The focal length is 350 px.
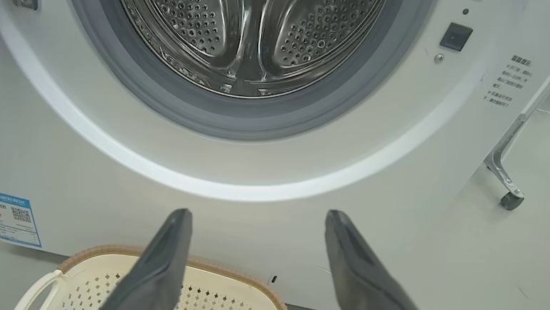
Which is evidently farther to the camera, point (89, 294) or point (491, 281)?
point (491, 281)

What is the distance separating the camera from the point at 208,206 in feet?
1.45

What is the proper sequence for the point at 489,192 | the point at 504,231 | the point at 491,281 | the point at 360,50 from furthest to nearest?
the point at 489,192
the point at 504,231
the point at 491,281
the point at 360,50

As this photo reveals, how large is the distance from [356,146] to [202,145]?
17.9cm

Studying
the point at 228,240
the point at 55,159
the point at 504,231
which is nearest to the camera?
the point at 55,159

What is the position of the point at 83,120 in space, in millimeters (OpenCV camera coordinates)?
(-219, -39, 389)

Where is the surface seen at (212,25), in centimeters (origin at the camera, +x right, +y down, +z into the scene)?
(-6.7, -13.8, 37.6)

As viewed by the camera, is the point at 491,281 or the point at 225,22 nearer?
the point at 225,22

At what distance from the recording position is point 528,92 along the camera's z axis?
1.122ft

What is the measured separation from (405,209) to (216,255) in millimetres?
264

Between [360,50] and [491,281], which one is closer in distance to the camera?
[360,50]

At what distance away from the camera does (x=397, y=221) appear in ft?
1.47

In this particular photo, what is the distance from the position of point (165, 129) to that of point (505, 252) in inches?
36.02

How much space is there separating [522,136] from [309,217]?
1.61 meters

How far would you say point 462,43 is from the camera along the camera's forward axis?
33.5 cm

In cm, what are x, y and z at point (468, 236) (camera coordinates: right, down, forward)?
(49.5, 21.2, 90.9)

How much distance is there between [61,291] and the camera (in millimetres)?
387

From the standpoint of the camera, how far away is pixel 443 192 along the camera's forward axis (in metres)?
0.42

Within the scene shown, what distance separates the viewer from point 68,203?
0.45 m

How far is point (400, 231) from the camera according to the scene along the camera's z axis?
45.8 cm

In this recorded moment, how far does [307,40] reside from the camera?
14.53 inches

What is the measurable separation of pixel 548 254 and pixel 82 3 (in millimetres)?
1181

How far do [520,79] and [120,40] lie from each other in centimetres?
38.9
